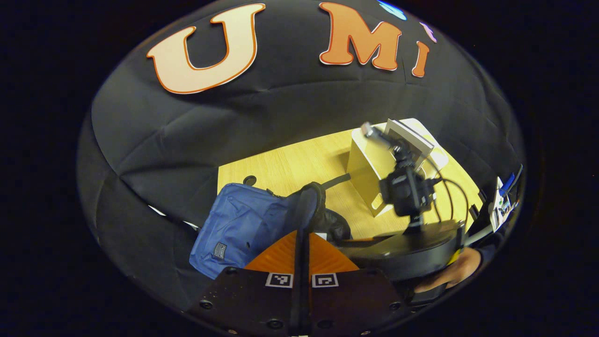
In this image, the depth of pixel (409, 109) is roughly 61.9 centimeters.
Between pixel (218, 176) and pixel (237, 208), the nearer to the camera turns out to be pixel (237, 208).
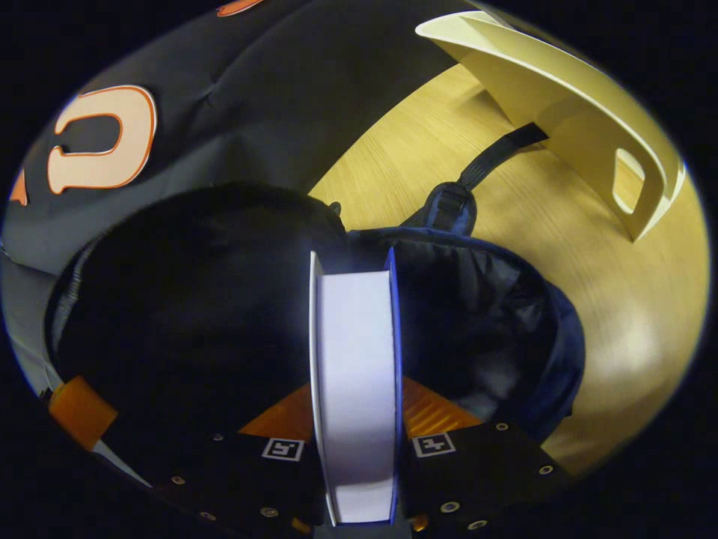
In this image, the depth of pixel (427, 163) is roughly 31.4 centimeters.
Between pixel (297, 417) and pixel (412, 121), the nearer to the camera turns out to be pixel (297, 417).
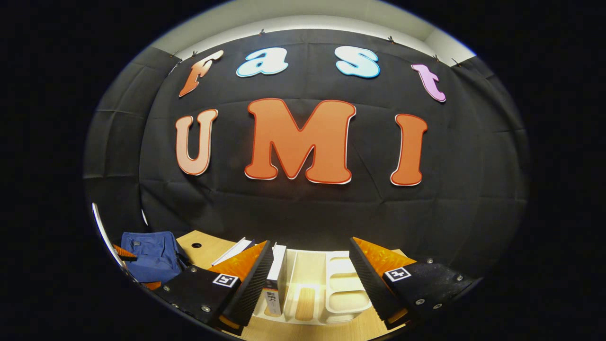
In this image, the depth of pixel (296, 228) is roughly 54.3 centimeters.
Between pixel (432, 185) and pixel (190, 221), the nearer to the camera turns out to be pixel (432, 185).
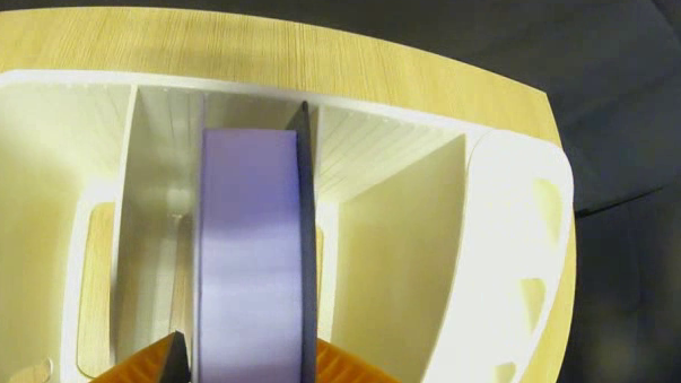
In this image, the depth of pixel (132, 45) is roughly 30.7 centimeters.
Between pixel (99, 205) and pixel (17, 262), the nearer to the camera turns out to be pixel (17, 262).
